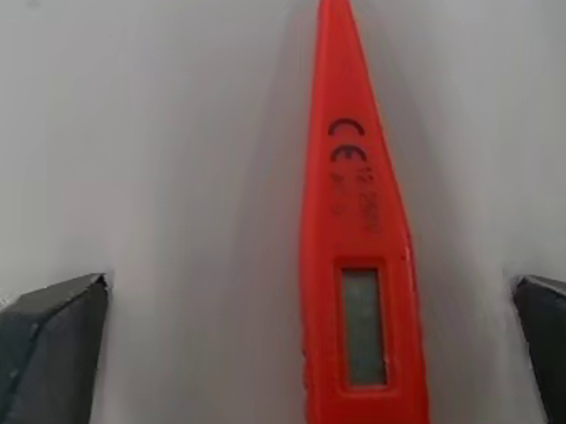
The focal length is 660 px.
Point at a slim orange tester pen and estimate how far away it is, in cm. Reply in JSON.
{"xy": [359, 310], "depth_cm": 9.2}
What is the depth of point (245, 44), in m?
0.113
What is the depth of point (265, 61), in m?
0.112
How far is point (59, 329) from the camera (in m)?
0.081
